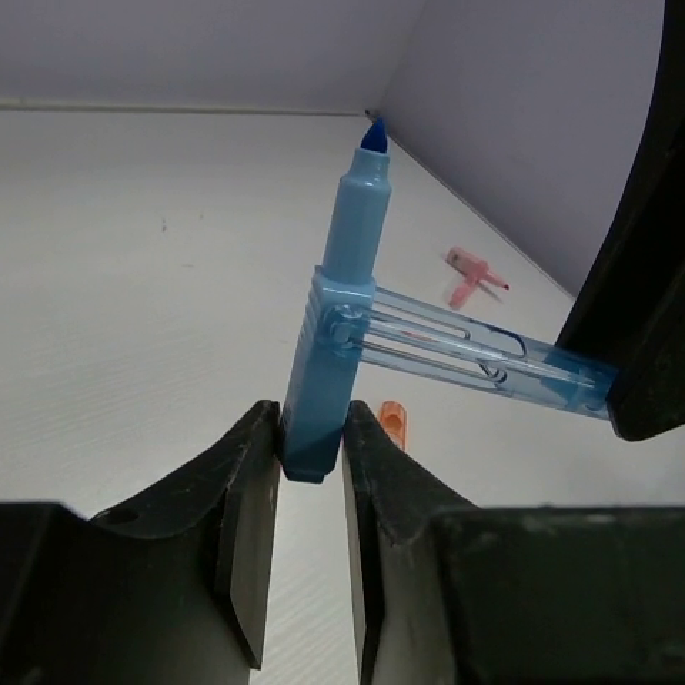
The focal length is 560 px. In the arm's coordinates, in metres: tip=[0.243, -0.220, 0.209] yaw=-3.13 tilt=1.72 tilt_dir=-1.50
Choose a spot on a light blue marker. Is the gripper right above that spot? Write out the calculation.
Light blue marker: pixel (331, 343)
Where the gripper would land: (310, 411)
Gap right in the image ≈ -0.008 m, ignoring height (the point only appears right of the landing spot because of the viewpoint)
Gap up in the image ≈ -0.014 m, ignoring height (the point only appears above the landing spot because of the viewpoint)
Image right, in the arm's axes = (cos(yaw), sin(yaw)) = (cos(-3.13), sin(-3.13)) = (-1.000, -0.012)
Image up, in the arm's axes = (-sin(yaw), cos(yaw)) = (0.012, -1.000)
Move = gap right × image right + gap up × image up = -0.008 × (-1.000, -0.012) + (-0.014) × (0.012, -1.000) = (0.008, 0.014) m
Goal = tip + move = (0.243, -0.220) + (0.008, 0.014) = (0.251, -0.206) m
Length of the move = √(0.008² + 0.014²) = 0.016 m
Lined up (within 0.02 m)? 0.016 < 0.02, so yes
